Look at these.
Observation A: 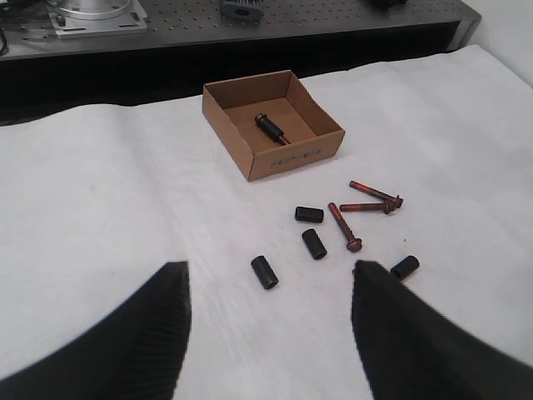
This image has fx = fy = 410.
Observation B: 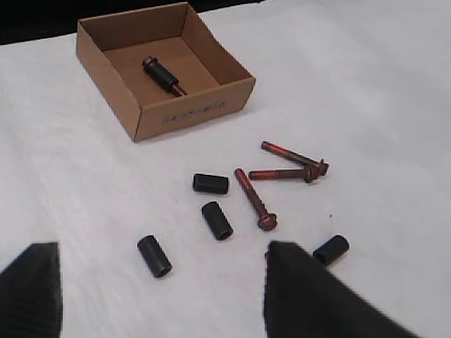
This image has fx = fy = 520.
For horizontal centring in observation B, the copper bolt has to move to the left.
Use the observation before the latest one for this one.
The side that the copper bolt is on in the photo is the right.
